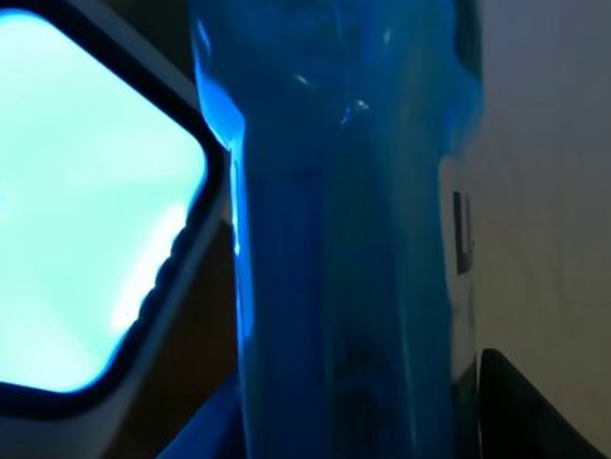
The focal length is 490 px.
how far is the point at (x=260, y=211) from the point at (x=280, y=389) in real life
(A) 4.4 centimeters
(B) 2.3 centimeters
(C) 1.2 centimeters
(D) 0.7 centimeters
(B) 2.3 centimeters
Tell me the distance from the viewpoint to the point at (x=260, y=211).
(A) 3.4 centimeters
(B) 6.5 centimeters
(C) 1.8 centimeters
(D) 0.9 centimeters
(B) 6.5 centimeters
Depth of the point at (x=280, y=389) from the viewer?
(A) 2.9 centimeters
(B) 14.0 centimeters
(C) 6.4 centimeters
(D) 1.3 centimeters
(C) 6.4 centimeters
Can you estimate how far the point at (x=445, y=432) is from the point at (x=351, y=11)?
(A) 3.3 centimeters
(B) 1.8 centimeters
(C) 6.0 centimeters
(C) 6.0 centimeters
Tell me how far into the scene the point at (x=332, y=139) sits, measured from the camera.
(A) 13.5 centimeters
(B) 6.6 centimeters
(B) 6.6 centimeters
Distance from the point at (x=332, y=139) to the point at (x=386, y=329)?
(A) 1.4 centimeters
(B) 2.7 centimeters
(B) 2.7 centimeters
